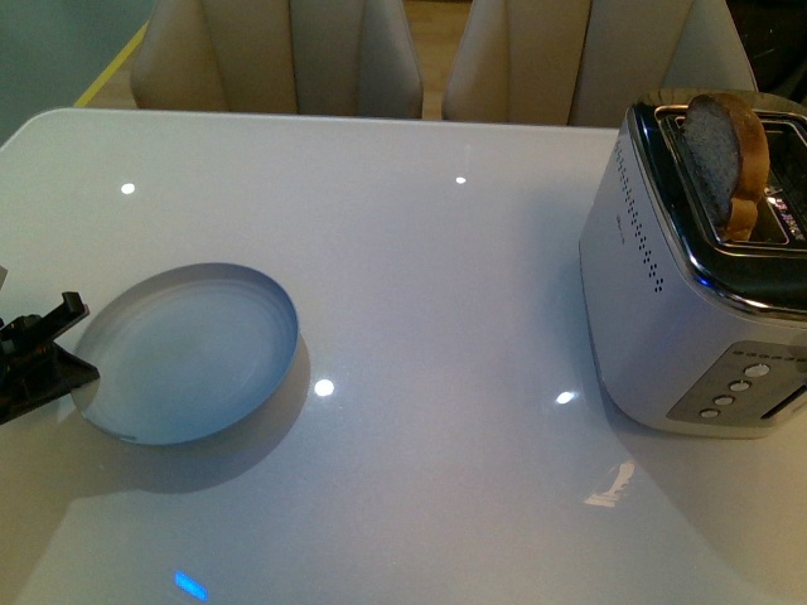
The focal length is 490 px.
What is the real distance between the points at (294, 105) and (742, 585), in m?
0.950
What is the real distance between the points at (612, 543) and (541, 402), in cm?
24.8
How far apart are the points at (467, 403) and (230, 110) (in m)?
0.783
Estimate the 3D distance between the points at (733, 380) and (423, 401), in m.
0.244
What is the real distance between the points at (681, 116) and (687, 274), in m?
0.154
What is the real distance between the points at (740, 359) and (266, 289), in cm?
41.8
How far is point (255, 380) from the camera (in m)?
0.455
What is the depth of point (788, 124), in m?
0.403
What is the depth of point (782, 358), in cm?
31.3
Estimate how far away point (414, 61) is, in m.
0.791
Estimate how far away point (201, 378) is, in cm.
45.9
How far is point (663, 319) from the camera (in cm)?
34.9
